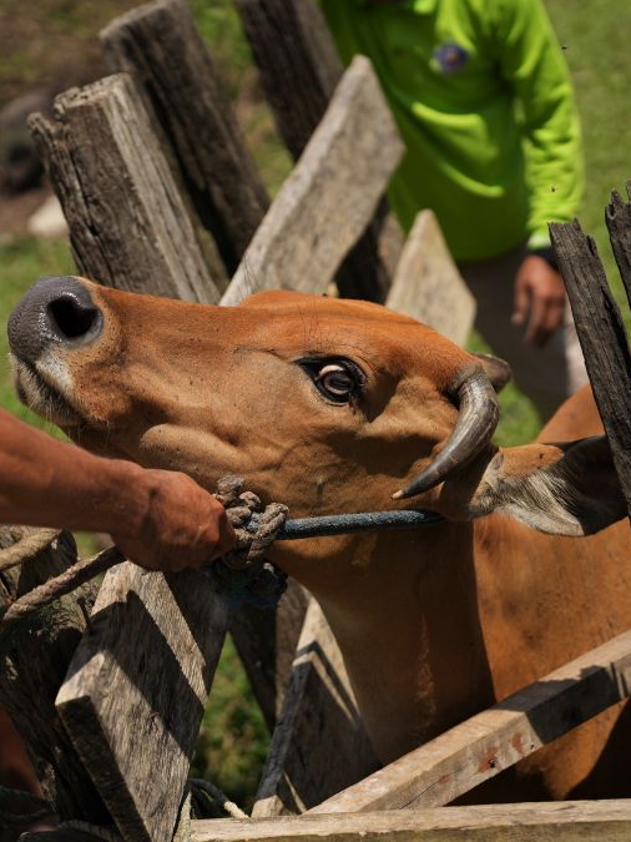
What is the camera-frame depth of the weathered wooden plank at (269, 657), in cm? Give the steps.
Edges: (301, 589), (268, 730)
Real size parallel to the image plane ≈ 36.6 cm
Size in the image = √((301 − 268)² + (730 − 589)²) = 145 px
Focal length ≈ 1510 px
Distance from the camera = focal length × real size / size in the image = 1510 × 36.6 / 145 = 381.1 cm
